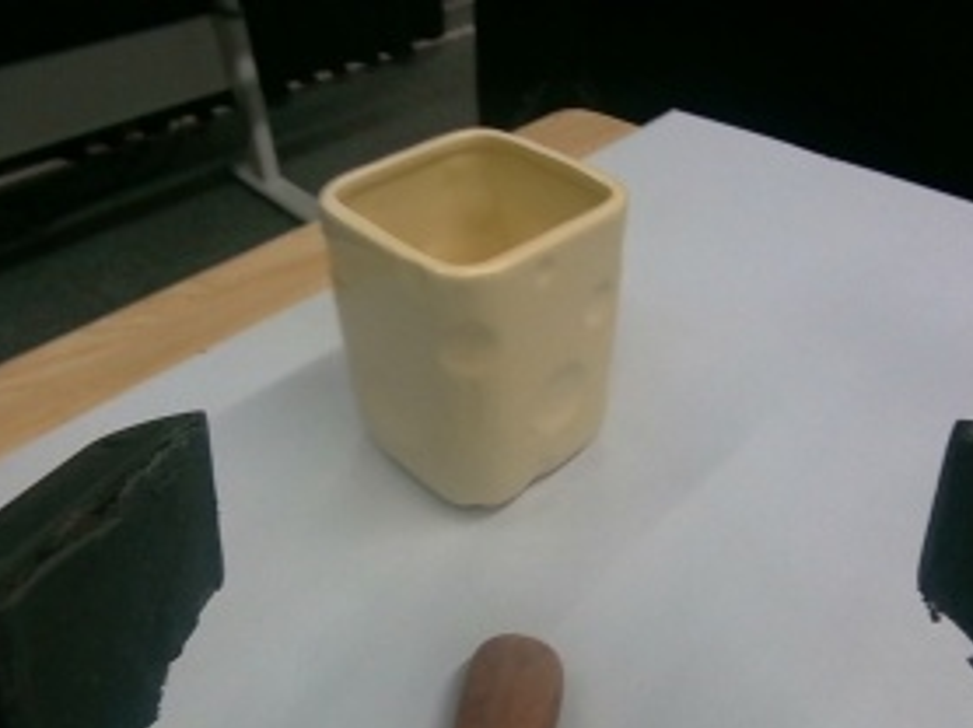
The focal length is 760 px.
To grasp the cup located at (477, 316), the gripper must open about 3.8 inches.
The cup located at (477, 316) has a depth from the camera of 8.8 inches.
